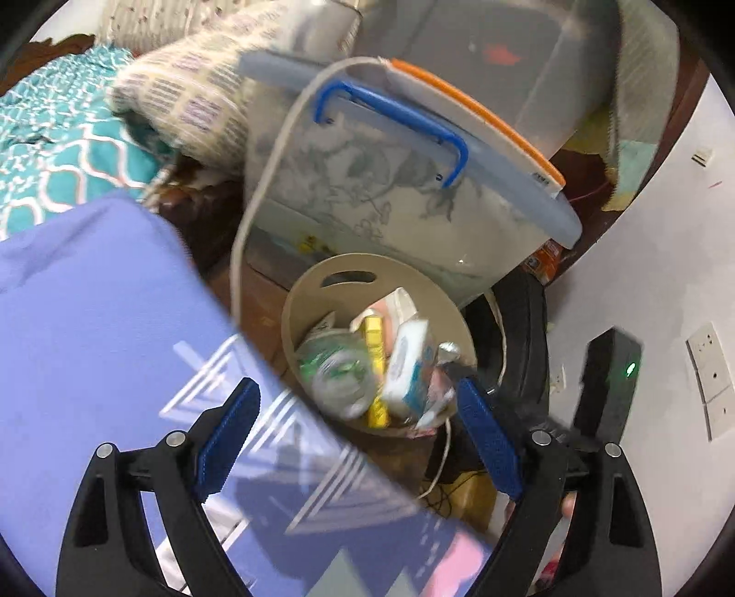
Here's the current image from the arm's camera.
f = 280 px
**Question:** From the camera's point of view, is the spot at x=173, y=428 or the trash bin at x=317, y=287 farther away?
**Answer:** Probably the trash bin at x=317, y=287.

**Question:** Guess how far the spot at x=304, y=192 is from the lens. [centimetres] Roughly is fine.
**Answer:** Its depth is about 33 cm.

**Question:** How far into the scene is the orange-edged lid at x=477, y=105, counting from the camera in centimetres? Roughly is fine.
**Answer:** Around 19 cm.

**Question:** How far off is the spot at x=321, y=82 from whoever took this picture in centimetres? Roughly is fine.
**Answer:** It's roughly 19 cm from the lens.

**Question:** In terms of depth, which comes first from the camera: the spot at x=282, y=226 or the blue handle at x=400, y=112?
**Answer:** The blue handle at x=400, y=112.

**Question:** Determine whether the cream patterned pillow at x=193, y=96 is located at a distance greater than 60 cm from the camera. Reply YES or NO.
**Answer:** NO.

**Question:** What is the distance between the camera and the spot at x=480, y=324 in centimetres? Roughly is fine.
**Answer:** Estimated at 66 cm.

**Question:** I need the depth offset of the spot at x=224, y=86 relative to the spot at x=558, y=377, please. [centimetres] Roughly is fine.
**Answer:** Roughly -49 cm.

